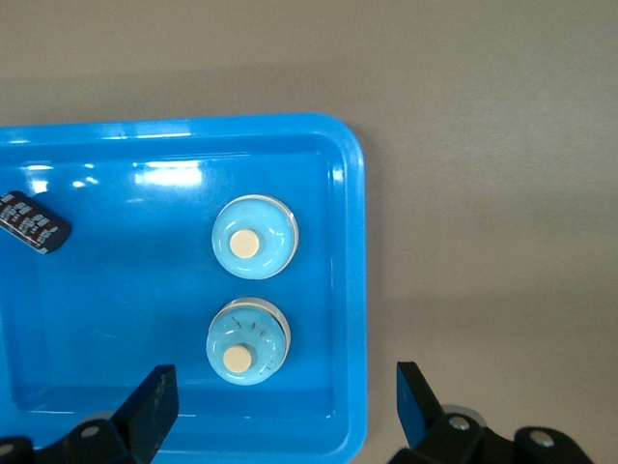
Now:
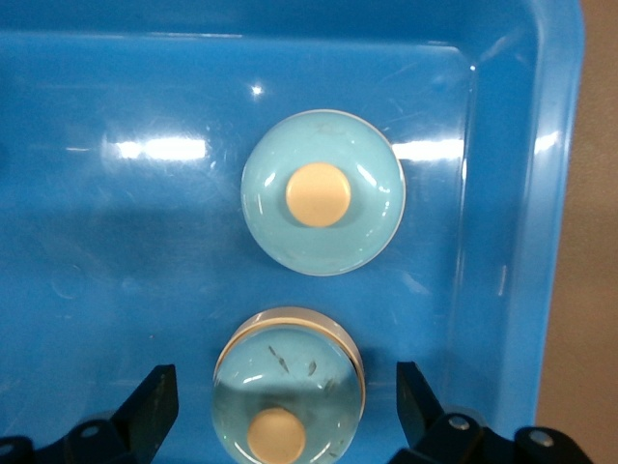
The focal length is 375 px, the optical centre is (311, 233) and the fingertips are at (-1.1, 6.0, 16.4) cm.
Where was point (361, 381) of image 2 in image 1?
[284, 331]
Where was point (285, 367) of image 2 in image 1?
[240, 326]
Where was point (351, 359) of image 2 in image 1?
[276, 319]
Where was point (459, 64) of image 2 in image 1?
[321, 161]
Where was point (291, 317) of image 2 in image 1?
[244, 302]
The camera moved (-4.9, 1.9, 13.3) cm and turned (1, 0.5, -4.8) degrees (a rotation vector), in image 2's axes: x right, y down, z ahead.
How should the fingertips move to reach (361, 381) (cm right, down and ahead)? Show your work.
In image 1: (284, 331)
Lens distortion: small
With the camera's turn undone = (284, 331) rotated by (-1, -0.5, 4.8) degrees = (272, 335)
Disparity in x = 272 − 361 = -89 px
Pixels from centre = 272 − 311 = -39 px
Depth = (focal length × move right − pixels from centre × move ahead) ÷ disparity = (375 × (-4.9) − (-39) × 13.3) ÷ (-89) = (-1837.5 − (-518.7)) ÷ (-89) = -1318.8 ÷ (-89) = 14.8 cm
Right of the camera = (x − centre x) × depth ÷ focal length = (361 − 311) × 14.8 ÷ 375 = 2.0 cm
Down from the camera = (y − centre y) × depth ÷ focal length = (381 − 233) × 14.8 ÷ 375 = 5.8 cm
From the fingertips = (right, down, depth) − fingertips = (2.0, 5.8, 14.8) − (-1.1, 6.0, 16.4) = (3.1, -0.2, -1.6) cm
Between the fingers? maybe
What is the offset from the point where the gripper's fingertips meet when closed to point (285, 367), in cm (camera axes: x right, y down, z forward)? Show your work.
In image 1: (240, 326)
Lens distortion: small
With the camera's turn undone = (240, 326) rotated by (-1, -0.5, 4.8) degrees = (228, 327)
Disparity in x = 228 − 285 = -57 px
Pixels from centre = 228 − 311 = -83 px
Depth = (focal length × move right − pixels from centre × move ahead) ÷ disparity = (375 × (-4.9) − (-83) × 13.3) ÷ (-57) = (-1837.5 − (-1103.9)) ÷ (-57) = -733.6 ÷ (-57) = 12.9 cm
Right of the camera = (x − centre x) × depth ÷ focal length = (285 − 311) × 12.9 ÷ 375 = -0.9 cm
Down from the camera = (y − centre y) × depth ÷ focal length = (367 − 233) × 12.9 ÷ 375 = 4.6 cm
From the fingertips = (right, down, depth) − fingertips = (-0.9, 4.6, 12.9) − (-1.1, 6.0, 16.4) = (0.2, -1.4, -3.5) cm
Between the fingers? maybe
